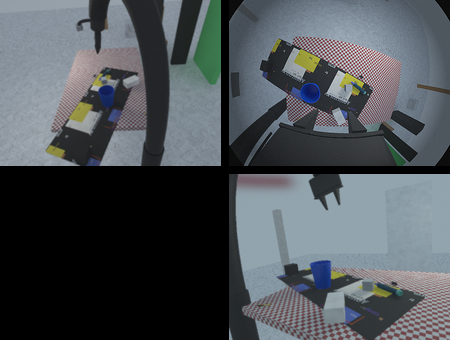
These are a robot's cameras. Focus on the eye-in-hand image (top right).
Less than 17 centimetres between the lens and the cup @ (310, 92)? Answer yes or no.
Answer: No.
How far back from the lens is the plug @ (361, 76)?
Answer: 44.2 centimetres.
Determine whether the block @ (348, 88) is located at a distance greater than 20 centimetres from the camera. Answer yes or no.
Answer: Yes.
